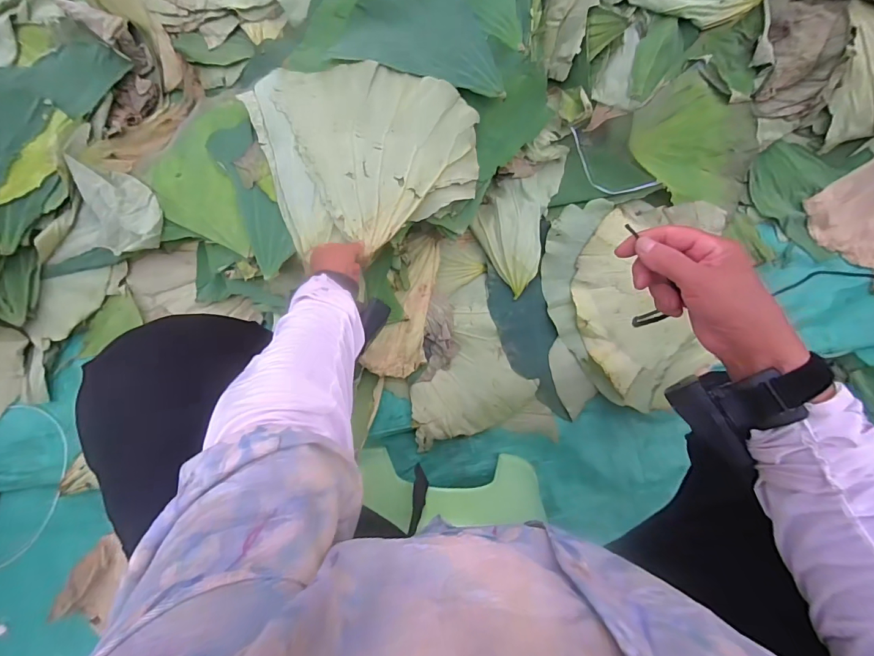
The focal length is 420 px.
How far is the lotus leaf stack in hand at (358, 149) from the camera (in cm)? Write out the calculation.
Opposite edges: (249, 117), (478, 117)
Real size ≈ 36.6 cm
Size in the image = 478 - 249 = 229 px
Distance from the camera = focal length * real size / size in the image = 420 * 36.6 / 229 = 67.1 cm
